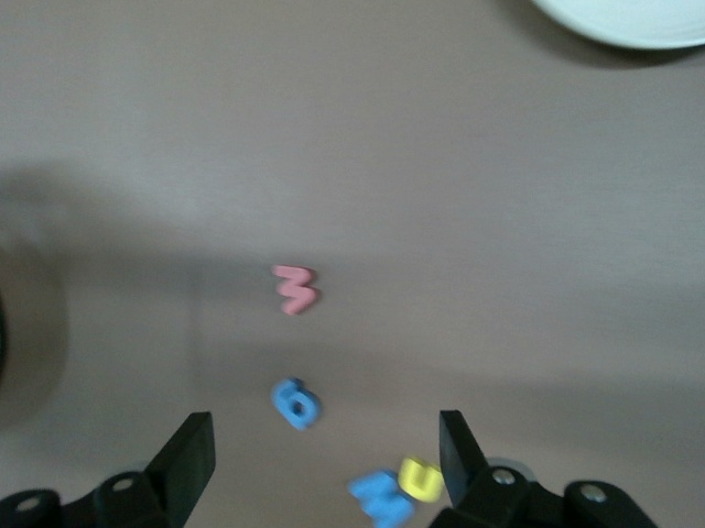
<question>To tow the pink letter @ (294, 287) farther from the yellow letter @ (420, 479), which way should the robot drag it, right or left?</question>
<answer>left</answer>
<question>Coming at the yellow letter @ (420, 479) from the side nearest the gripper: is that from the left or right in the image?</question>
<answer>left</answer>
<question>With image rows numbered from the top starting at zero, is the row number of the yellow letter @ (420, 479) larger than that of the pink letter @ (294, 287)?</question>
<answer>yes</answer>
